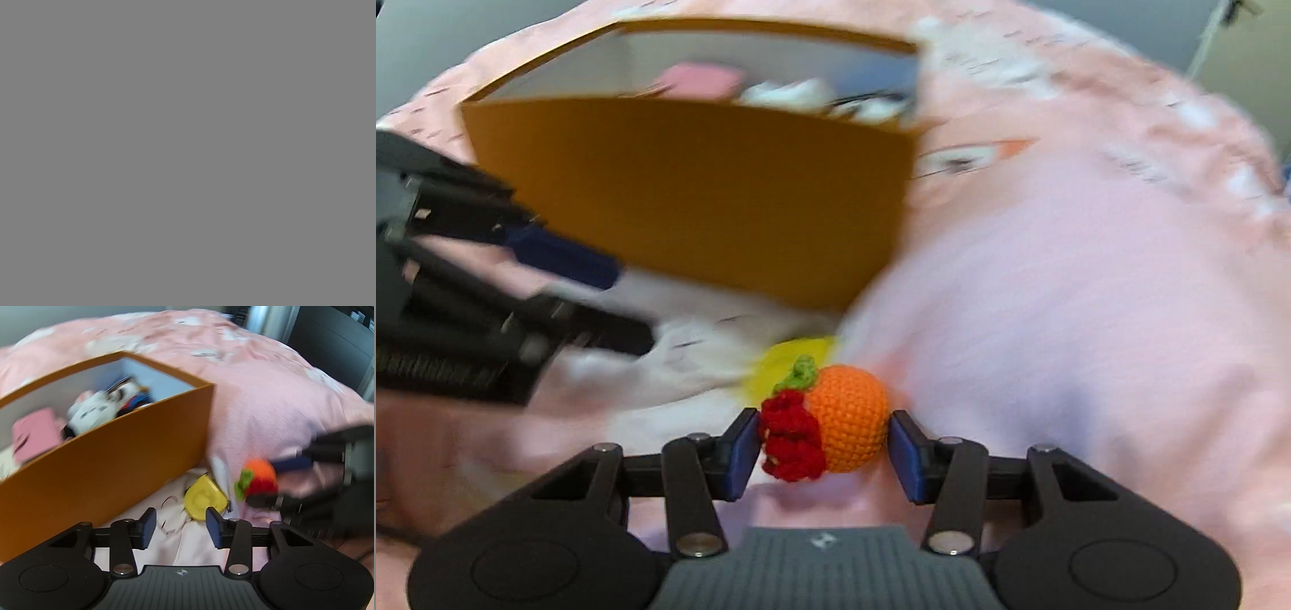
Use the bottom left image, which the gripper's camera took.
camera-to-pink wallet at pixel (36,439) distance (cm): 21
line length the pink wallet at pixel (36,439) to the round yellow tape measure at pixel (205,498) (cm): 25
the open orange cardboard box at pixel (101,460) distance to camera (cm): 15
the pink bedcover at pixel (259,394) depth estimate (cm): 24
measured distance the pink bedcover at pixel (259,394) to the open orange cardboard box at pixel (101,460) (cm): 21
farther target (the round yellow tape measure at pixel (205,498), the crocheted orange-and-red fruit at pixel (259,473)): round yellow tape measure
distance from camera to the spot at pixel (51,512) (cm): 14
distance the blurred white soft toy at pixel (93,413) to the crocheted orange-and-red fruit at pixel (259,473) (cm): 22
